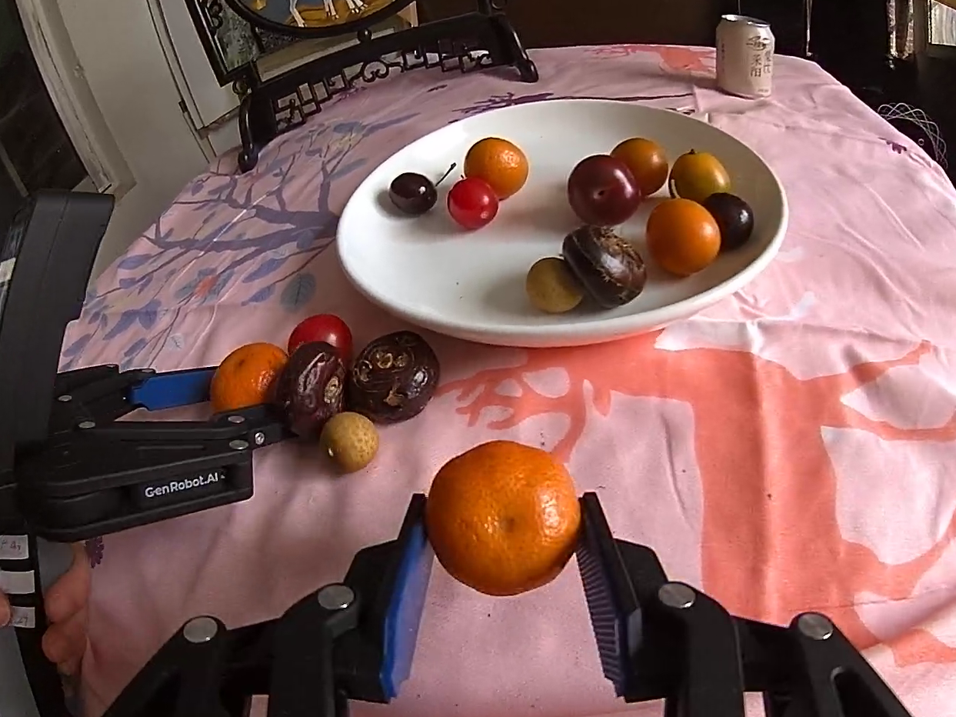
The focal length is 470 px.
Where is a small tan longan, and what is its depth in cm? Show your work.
Location: (350, 440)
Endpoints: (328, 420), (370, 462)
Apparent span = √((370 − 328)² + (462 − 420)²) = 59 px
True span ≈ 2.3 cm
Depth = focal length × true span / apparent span = 470 × 2.3 / 59 = 18.3 cm
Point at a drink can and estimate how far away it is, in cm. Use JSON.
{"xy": [745, 57], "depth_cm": 35.2}
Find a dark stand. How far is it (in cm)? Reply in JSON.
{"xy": [384, 46], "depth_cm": 47.3}
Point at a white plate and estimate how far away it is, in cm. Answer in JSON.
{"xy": [391, 263], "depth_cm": 25.0}
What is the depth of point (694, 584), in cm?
13.7
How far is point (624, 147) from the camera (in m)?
0.25
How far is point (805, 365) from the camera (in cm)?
17.8
